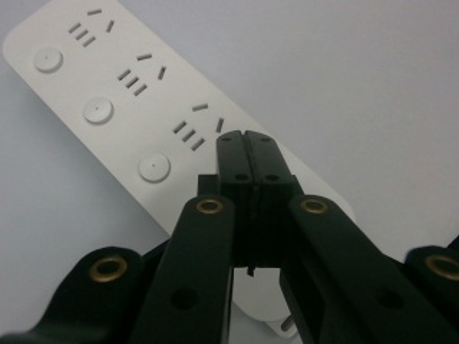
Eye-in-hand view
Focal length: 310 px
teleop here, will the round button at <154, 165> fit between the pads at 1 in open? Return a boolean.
True

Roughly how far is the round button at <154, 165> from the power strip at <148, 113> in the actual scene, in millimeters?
28 mm.

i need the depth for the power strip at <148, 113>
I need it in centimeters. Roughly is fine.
16 cm.

